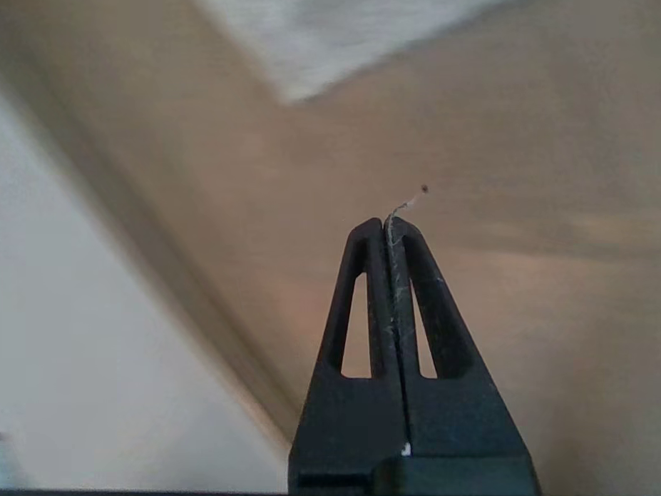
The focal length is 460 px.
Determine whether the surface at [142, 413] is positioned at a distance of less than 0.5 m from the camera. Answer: no
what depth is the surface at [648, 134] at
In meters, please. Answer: roughly 0.177 m
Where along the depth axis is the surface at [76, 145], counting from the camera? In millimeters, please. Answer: roughly 620 mm
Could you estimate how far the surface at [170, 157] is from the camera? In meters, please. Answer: roughly 0.525 m
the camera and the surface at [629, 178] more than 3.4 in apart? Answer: yes
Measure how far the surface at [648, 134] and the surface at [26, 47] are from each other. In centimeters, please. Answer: roughly 69.0 cm
